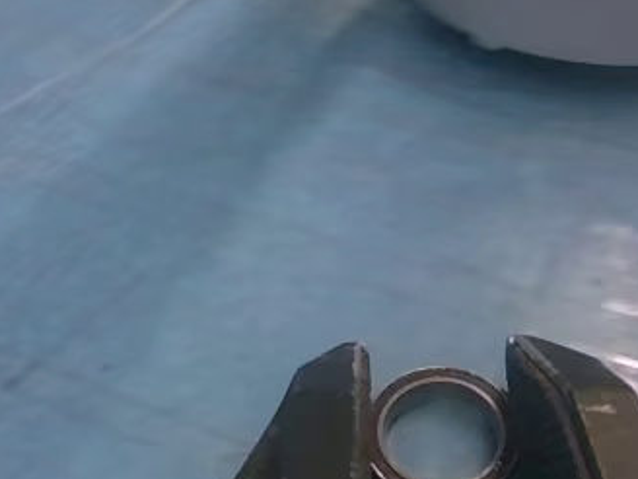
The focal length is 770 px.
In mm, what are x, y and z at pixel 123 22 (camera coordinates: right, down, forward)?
(-49, -54, 198)

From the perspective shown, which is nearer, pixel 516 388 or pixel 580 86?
pixel 516 388

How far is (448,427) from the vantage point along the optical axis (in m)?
0.101

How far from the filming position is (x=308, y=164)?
0.150 meters

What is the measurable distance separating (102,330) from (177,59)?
81mm

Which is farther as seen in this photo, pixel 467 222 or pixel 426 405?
pixel 467 222

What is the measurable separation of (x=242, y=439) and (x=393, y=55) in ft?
0.331

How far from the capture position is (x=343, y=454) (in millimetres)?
75

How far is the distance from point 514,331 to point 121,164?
86 mm

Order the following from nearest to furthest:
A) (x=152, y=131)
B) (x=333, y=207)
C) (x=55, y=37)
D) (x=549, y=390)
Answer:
(x=549, y=390), (x=333, y=207), (x=152, y=131), (x=55, y=37)

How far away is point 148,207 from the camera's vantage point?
0.480 feet

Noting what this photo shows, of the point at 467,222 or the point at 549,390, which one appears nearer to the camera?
the point at 549,390

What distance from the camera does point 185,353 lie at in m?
0.120

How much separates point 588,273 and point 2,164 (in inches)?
4.57

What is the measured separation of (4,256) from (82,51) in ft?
0.226

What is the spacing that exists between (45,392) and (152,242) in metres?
0.034

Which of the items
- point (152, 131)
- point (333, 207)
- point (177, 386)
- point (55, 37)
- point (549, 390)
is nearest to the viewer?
point (549, 390)

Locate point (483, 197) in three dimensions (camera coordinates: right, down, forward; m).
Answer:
(0.030, -0.007, 0.139)

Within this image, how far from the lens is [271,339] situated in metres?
0.120

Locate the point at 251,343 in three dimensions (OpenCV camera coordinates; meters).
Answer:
(-0.010, 0.017, 0.120)

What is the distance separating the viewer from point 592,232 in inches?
5.10

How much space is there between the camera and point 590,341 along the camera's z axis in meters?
0.113

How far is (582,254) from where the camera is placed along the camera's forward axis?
0.415 ft
